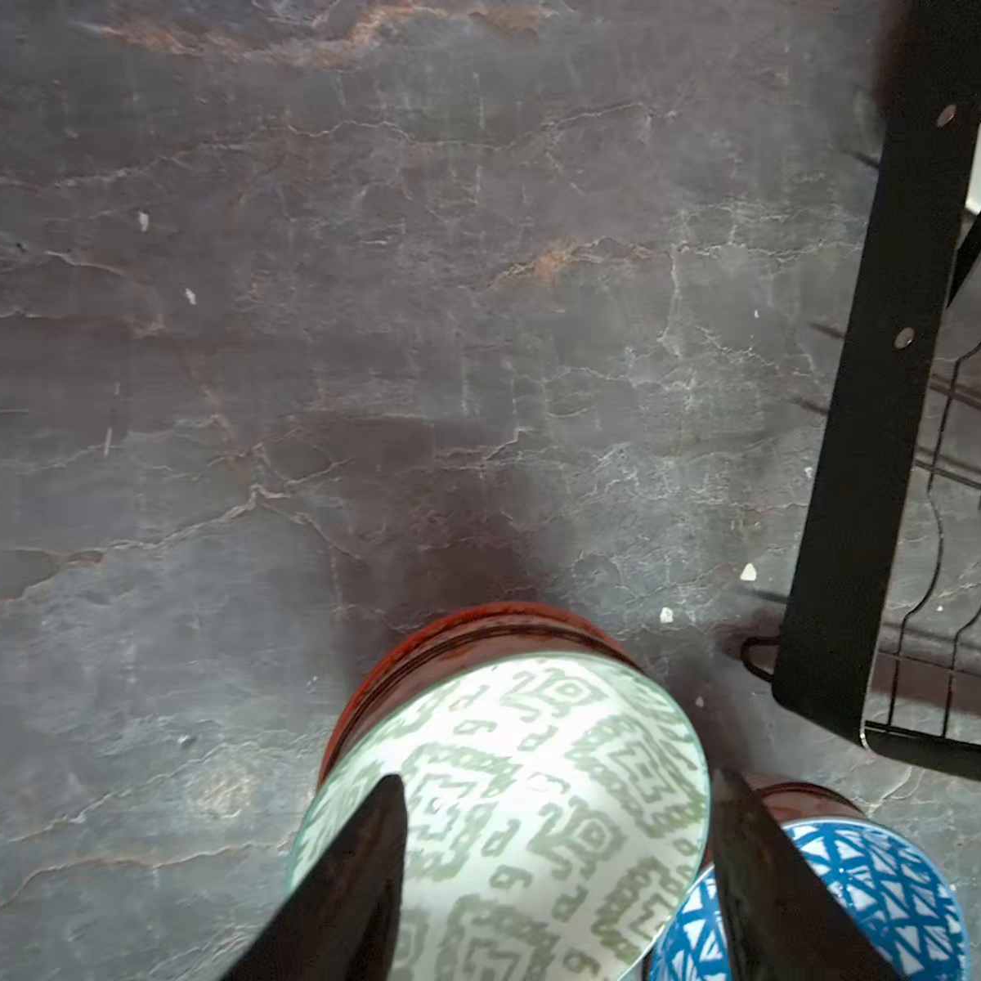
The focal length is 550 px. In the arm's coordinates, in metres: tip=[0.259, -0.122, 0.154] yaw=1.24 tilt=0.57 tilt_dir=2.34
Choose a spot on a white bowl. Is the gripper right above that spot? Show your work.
White bowl: at (545, 758)
Where the gripper would land: (494, 698)
Error right in the picture ≈ 0.017 m
Error up in the picture ≈ -0.021 m
Picture right, in the arm's axes = (cos(yaw), sin(yaw)) = (cos(1.24), sin(1.24)) = (0.325, 0.946)
Picture up, in the arm's axes = (-sin(yaw), cos(yaw)) = (-0.946, 0.325)
Move = error right * picture right + error up * picture up = 0.017 * (0.325, 0.946) + (-0.021) * (-0.946, 0.325) = (0.025, 0.009) m
Target = tip + move = (0.259, -0.122) + (0.025, 0.009) = (0.284, -0.113) m
Length of the move = sqrt(0.025^2 + 0.009^2) = 0.027 m
Lined up (within 0.02 m)? 0.027 >= 0.02, so no
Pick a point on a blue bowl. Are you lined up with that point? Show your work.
Blue bowl: at (878, 873)
Where the gripper would land: (494, 698)
Error right in the picture ≈ 0.148 m
Error up in the picture ≈ -0.080 m
Picture right, in the arm's axes = (cos(yaw), sin(yaw)) = (cos(1.24), sin(1.24)) = (0.325, 0.946)
Picture up, in the arm's axes = (-sin(yaw), cos(yaw)) = (-0.946, 0.325)
Move = error right * picture right + error up * picture up = 0.148 * (0.325, 0.946) + (-0.080) * (-0.946, 0.325) = (0.124, 0.114) m
Target = tip + move = (0.259, -0.122) + (0.124, 0.114) = (0.383, -0.008) m
Length of the move = sqrt(0.124^2 + 0.114^2) = 0.168 m
Lined up (within 0.02 m)? 0.168 >= 0.02, so no
